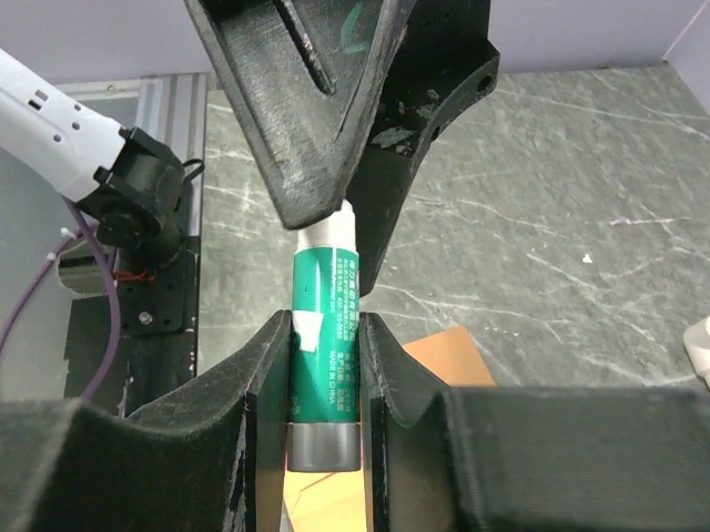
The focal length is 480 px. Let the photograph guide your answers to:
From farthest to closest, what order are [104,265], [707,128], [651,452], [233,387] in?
[707,128], [104,265], [233,387], [651,452]

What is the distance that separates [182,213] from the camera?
557mm

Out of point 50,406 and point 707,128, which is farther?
point 707,128

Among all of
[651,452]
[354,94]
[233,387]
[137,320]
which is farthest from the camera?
[137,320]

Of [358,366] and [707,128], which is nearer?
[358,366]

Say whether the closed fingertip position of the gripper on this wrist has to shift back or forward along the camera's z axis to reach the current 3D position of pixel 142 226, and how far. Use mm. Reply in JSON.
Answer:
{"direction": "forward", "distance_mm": 267}

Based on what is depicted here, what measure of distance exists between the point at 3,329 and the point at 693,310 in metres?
0.719

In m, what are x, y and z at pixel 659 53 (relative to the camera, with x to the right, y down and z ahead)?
(0.483, -0.337, 0.762)

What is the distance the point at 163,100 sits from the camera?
2.128 feet

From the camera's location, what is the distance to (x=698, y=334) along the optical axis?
47.4cm

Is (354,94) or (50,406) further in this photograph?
(354,94)

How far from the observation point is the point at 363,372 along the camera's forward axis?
0.369 ft

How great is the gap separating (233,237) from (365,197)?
39.8 centimetres

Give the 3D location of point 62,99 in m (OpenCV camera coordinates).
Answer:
(-0.227, -0.130, 0.367)

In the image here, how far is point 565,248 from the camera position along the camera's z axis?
557 mm

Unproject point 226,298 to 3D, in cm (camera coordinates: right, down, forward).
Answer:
(-13.5, 3.4, 50.6)

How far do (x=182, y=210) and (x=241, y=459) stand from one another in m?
0.530

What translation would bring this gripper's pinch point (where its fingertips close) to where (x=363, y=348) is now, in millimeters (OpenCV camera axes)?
(10, 2, -31)

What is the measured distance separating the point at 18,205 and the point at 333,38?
573 mm

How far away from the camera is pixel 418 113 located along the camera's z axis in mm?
185

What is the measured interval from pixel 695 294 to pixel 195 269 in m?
0.550

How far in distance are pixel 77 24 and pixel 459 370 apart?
2.039 feet

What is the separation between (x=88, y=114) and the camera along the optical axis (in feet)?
1.254

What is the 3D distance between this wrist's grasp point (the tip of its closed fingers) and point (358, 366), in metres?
0.022

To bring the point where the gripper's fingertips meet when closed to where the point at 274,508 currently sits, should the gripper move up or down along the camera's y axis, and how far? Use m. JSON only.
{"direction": "down", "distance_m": 0.035}

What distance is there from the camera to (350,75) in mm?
123

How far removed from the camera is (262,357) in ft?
0.340
